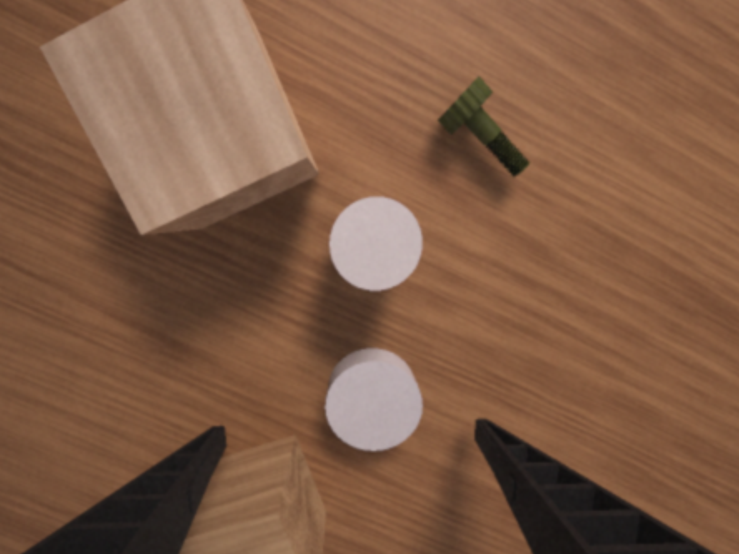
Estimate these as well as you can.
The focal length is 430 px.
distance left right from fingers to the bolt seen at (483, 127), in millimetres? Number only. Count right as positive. +35
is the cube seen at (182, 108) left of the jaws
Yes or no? yes
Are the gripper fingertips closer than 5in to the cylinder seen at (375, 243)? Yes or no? yes
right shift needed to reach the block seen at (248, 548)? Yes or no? no
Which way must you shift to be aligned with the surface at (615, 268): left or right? right
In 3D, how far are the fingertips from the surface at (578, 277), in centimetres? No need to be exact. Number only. 9
